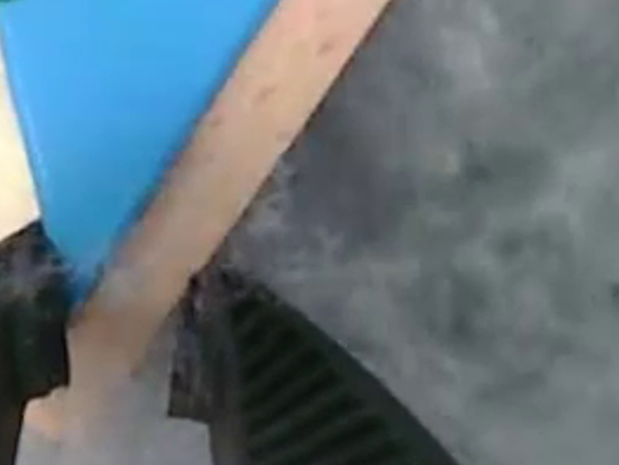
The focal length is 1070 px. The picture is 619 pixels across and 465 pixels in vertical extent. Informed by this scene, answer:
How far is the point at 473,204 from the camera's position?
13.0 cm

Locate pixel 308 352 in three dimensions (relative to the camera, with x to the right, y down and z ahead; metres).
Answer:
(0.000, 0.012, 0.113)

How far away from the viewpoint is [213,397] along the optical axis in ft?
0.37

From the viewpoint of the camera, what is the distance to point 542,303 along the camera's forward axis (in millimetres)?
134

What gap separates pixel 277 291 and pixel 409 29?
0.04 m

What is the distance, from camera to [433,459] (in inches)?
3.93

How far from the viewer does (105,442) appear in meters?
0.14

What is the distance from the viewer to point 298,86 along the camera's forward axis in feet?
0.40

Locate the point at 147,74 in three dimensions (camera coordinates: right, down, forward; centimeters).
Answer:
(-1.8, -1.8, 12.0)

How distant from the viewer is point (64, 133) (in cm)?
12.1

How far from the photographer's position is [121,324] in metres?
0.13

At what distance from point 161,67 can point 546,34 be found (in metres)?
0.04

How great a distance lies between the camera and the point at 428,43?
124mm

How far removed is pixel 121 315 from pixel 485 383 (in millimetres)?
44

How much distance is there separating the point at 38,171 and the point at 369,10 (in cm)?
4.2

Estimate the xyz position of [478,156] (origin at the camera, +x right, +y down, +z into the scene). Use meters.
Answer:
(0.019, -0.009, 0.128)
